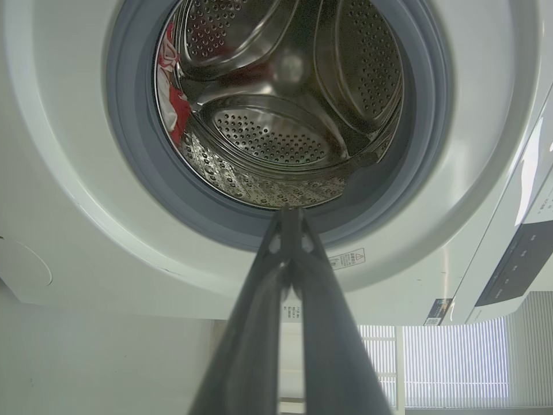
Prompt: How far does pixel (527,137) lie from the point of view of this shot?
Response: Approximately 10.0 inches.

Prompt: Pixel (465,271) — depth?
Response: Approximately 13.9 inches.

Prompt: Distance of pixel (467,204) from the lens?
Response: Approximately 12.0 inches.

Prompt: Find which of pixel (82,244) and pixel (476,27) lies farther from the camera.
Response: Pixel (82,244).

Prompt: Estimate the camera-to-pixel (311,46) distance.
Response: Approximately 23.1 inches.

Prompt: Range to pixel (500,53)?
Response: Approximately 8.9 inches.

